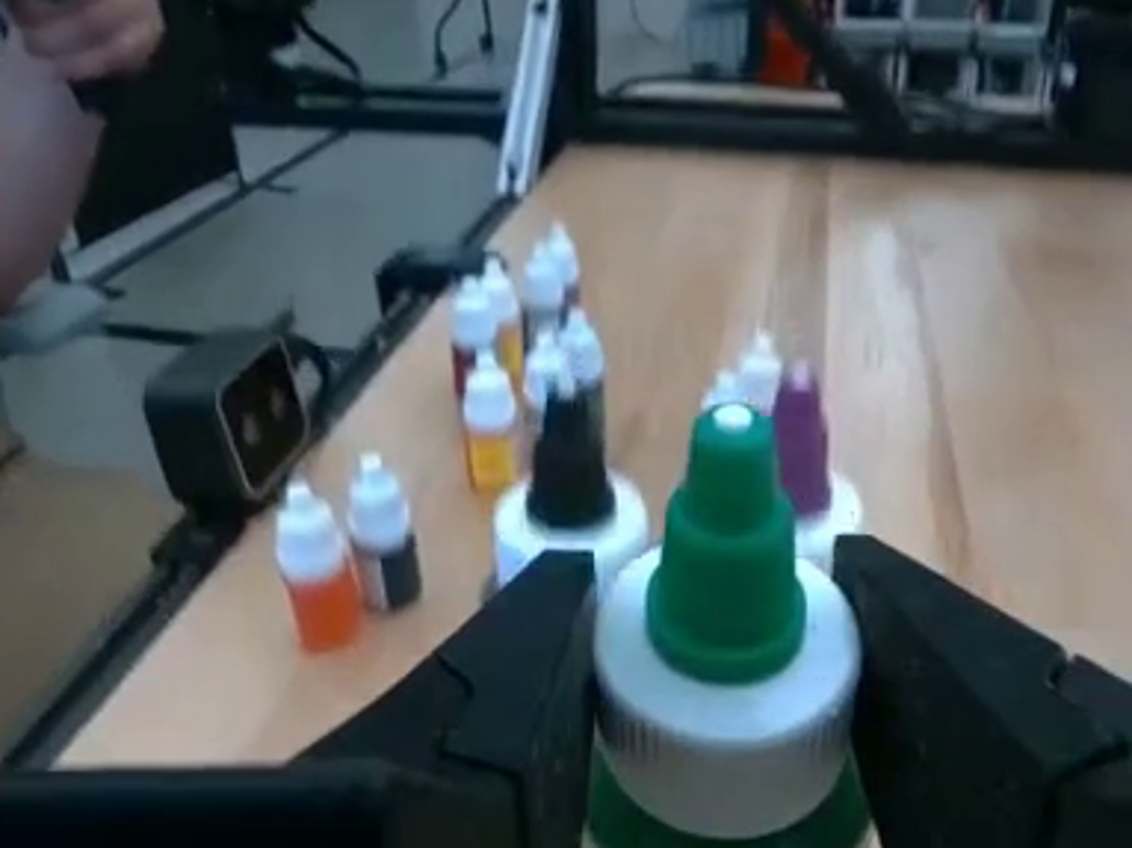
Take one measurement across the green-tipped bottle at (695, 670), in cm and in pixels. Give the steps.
True size: about 2.3 cm
Edge pixels: (598, 670), (855, 670)
Size in pixels = 855 - 598 = 257 px
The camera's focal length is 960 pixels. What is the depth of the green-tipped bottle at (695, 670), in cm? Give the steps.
Depth = focal length * true size / size in pixels = 960 * 2.3 / 257 = 8.6 cm
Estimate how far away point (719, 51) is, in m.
2.540
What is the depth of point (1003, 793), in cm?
6.7
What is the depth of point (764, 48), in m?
2.424
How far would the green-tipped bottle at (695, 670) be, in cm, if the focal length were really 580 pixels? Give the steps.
Depth = focal length * true size / size in pixels = 580 * 2.3 / 257 = 5.2 cm
